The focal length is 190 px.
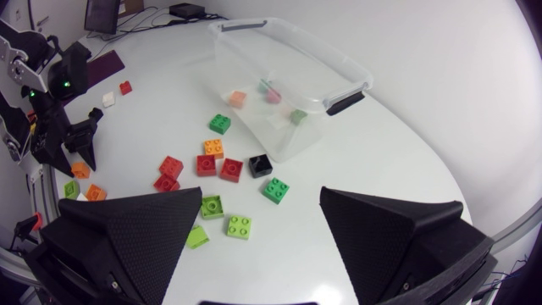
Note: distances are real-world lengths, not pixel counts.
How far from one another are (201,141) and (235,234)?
0.190 m

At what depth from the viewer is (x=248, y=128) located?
400 mm

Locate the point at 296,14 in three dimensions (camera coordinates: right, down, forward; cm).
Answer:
(12.7, -48.8, 61.1)

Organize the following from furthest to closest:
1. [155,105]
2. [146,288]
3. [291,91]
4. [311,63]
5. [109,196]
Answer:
[155,105], [311,63], [109,196], [291,91], [146,288]

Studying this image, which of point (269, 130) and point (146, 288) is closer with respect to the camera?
point (146, 288)

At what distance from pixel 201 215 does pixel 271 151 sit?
0.554 feet

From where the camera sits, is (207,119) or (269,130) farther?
(207,119)

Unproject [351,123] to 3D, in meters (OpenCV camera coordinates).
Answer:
(0.229, -0.051, 0.467)

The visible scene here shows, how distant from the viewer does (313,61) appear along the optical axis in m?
0.366

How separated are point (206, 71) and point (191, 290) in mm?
522

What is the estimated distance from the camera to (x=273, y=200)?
0.306 metres

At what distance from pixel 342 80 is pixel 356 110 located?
0.215 metres

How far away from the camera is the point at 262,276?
0.232m

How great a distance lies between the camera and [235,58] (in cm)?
30.1

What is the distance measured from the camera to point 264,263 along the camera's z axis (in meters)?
0.246

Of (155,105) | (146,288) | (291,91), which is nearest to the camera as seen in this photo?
(146,288)

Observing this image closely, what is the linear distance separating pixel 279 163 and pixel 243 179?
7.4cm

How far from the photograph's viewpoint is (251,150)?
367 millimetres

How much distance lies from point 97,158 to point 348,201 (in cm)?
44.0

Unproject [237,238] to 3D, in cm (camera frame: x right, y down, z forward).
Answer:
(-3.9, 14.4, 26.3)

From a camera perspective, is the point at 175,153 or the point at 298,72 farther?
the point at 298,72

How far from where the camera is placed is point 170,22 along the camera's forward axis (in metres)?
0.757

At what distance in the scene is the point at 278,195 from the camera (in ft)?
0.972
